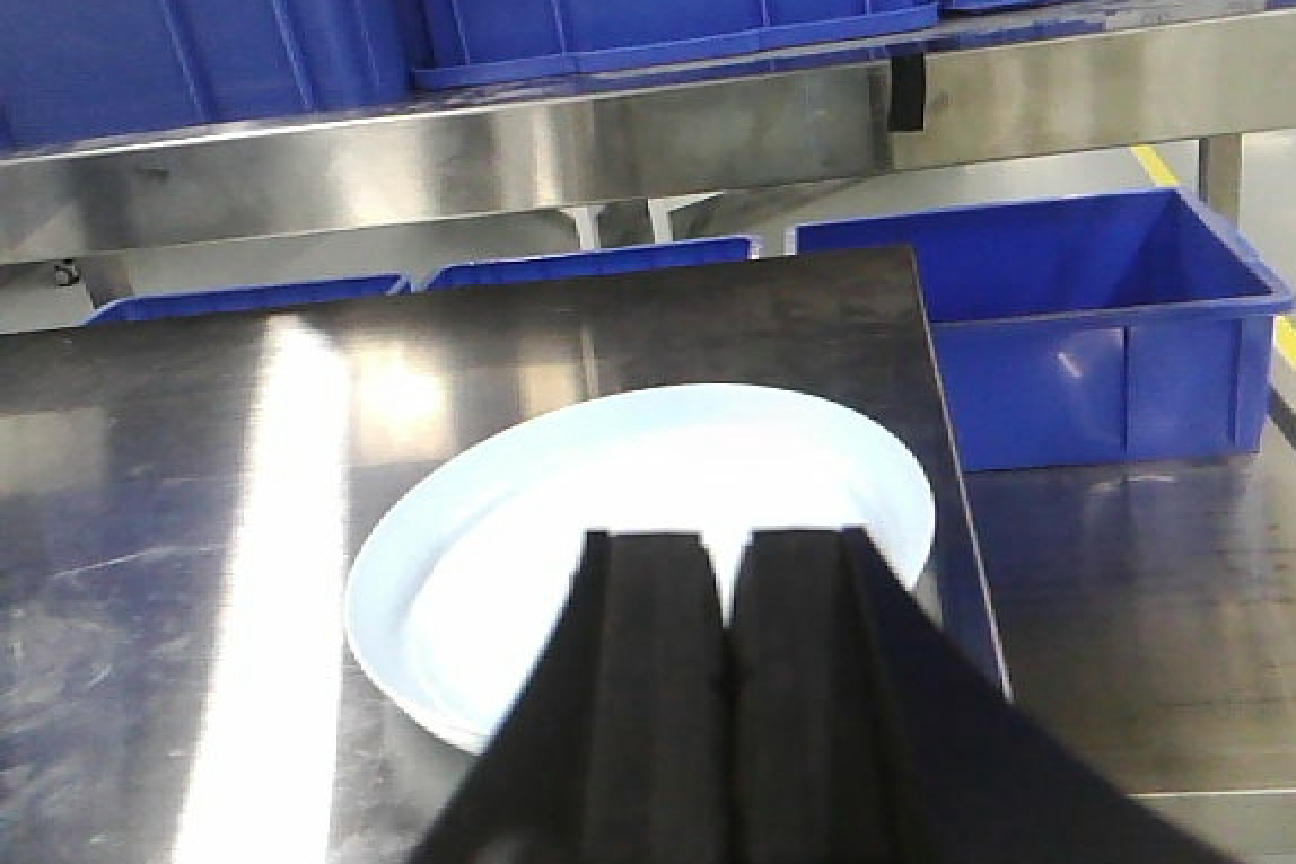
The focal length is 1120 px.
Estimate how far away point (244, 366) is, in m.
0.57
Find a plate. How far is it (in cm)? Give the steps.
Location: (459, 580)
Opposite edges: (351, 644), (895, 435)
Size in pixels = sqrt((895 - 351)^2 + (644 - 435)^2) = 583 px
Real size ≈ 18.1 cm
Depth = focal length * real size / size in pixels = 1120 * 18.1 / 583 = 34.8 cm
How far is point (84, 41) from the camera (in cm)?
66.6
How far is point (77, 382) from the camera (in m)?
0.58
